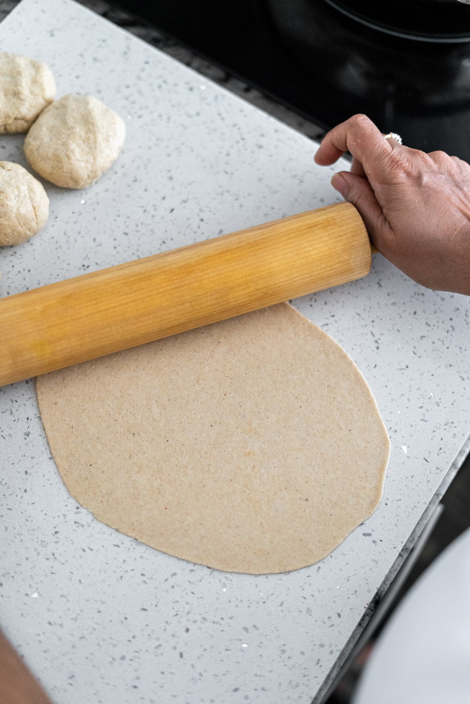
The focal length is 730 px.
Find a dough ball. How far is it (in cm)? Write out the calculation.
Location: (74, 140)
Edges: (32, 167), (117, 115)
Span in the image = √((117 − 32)² + (167 − 115)²) = 100 px
Real span ≈ 6.7 cm
Distance = focal length × real span / span in the image = 730 × 6.7 / 100 = 48.9 cm
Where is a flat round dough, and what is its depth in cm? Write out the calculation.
Location: (222, 441)
Edges: (44, 427), (388, 455)
Span in the image = √((388 − 44)² + (455 − 427)²) = 345 px
Real span ≈ 21.2 cm
Distance = focal length × real span / span in the image = 730 × 21.2 / 345 = 44.9 cm
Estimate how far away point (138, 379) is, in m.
0.463
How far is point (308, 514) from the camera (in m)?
0.439
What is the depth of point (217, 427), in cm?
45.3
